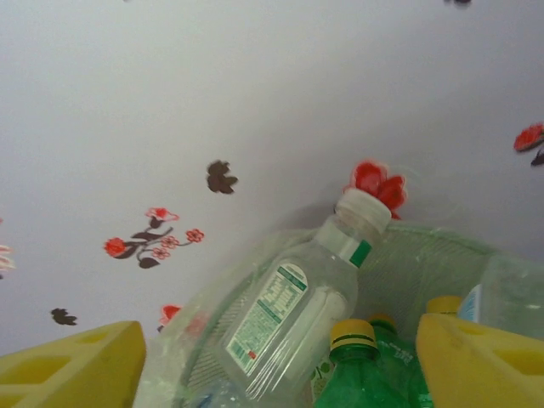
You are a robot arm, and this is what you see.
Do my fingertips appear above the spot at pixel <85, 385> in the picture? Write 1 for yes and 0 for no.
1
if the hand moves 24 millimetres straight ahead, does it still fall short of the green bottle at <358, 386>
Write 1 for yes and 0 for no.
1
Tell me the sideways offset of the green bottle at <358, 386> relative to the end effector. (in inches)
1.8 inches right
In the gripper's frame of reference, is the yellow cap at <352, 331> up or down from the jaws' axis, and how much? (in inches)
3.7 inches down
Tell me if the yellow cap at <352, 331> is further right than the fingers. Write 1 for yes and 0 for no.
1
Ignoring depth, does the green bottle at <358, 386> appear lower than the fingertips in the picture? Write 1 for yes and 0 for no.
1
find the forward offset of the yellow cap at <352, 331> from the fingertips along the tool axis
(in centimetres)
9.2 centimetres
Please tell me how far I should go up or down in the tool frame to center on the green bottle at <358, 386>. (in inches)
3.9 inches down
